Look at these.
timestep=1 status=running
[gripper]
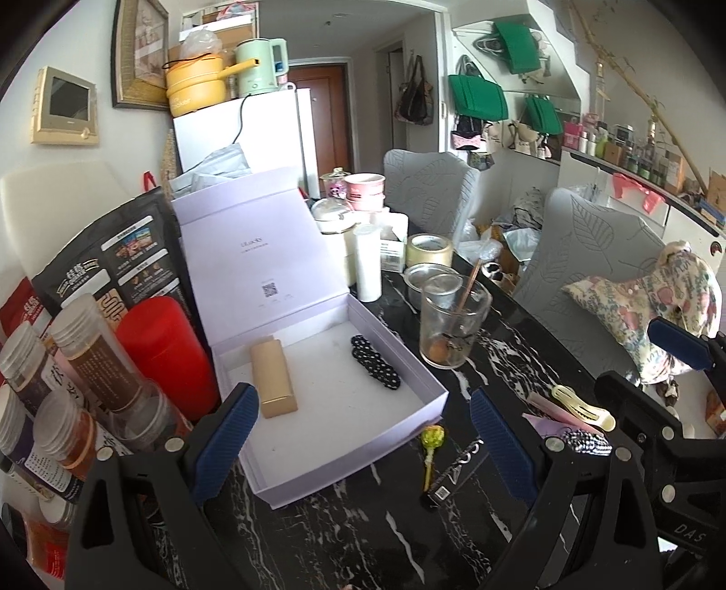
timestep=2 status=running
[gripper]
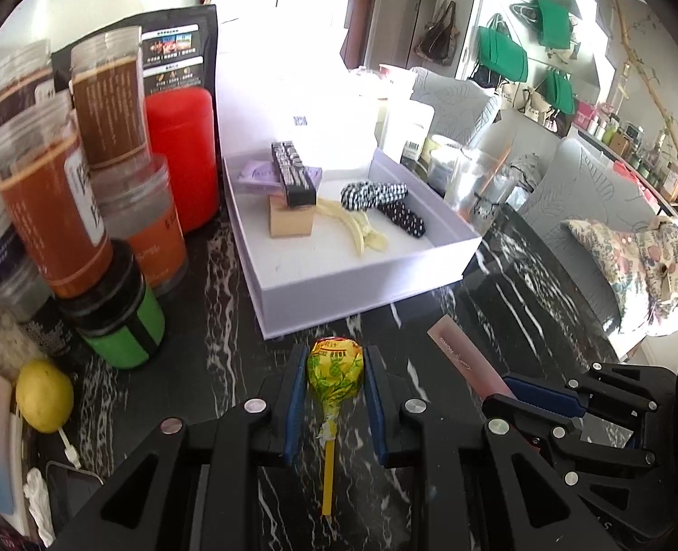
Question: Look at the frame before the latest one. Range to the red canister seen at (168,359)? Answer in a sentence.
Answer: The camera sees the red canister seen at (168,359) at a depth of 25.1 cm.

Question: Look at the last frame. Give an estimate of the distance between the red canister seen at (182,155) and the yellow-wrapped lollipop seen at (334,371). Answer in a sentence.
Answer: The estimated distance from the yellow-wrapped lollipop seen at (334,371) to the red canister seen at (182,155) is 24.1 cm.

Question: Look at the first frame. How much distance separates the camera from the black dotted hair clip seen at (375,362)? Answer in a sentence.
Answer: The depth of the black dotted hair clip seen at (375,362) is 35.8 cm.

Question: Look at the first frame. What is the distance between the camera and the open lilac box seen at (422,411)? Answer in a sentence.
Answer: The z-distance from the camera to the open lilac box seen at (422,411) is 26.7 cm.

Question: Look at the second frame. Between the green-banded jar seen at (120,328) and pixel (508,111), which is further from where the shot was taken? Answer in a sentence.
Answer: Between pixel (508,111) and the green-banded jar seen at (120,328), the one lying at greater depth is pixel (508,111).

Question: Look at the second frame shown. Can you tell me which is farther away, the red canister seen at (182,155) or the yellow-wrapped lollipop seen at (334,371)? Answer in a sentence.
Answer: Of the red canister seen at (182,155) and the yellow-wrapped lollipop seen at (334,371), the one farther from the camera is the red canister.

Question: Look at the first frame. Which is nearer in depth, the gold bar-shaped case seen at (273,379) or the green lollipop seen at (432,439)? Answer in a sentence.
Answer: Of the gold bar-shaped case seen at (273,379) and the green lollipop seen at (432,439), the one in front from the camera's view is the green lollipop.

